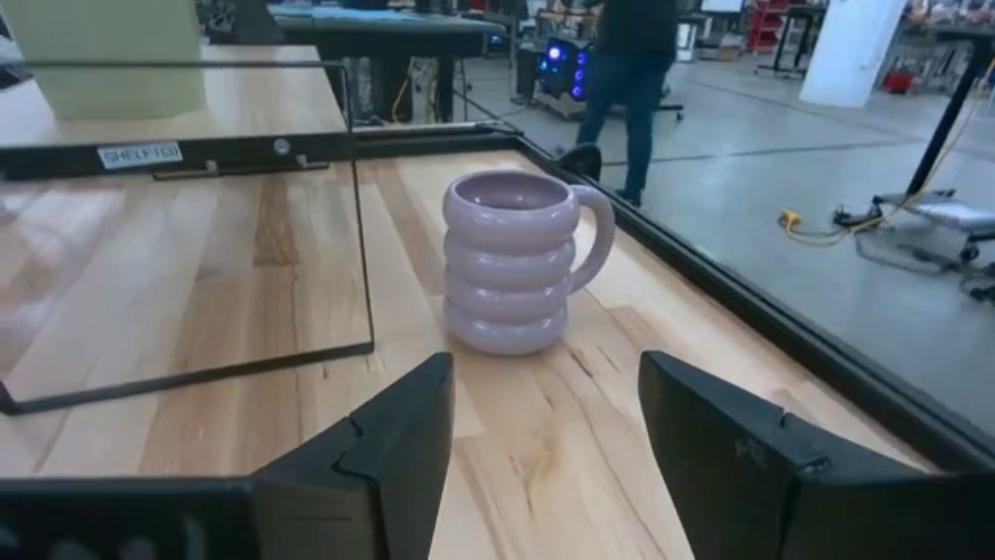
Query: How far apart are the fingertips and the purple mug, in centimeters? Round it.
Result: 19 centimetres.
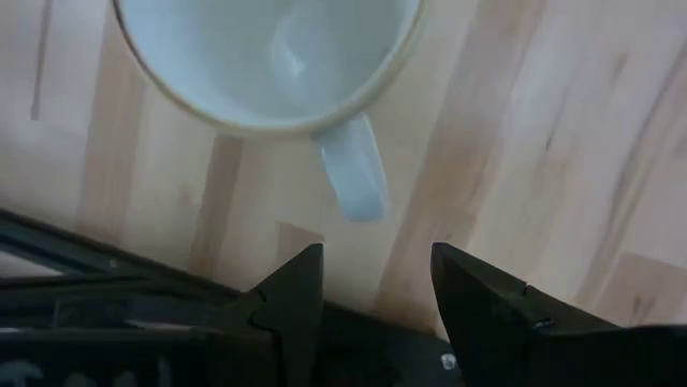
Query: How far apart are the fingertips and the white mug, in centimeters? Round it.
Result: 15 centimetres.
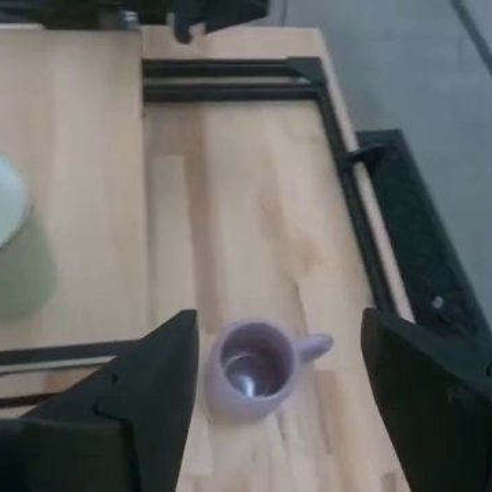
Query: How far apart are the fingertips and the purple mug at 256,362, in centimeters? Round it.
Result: 36 centimetres.
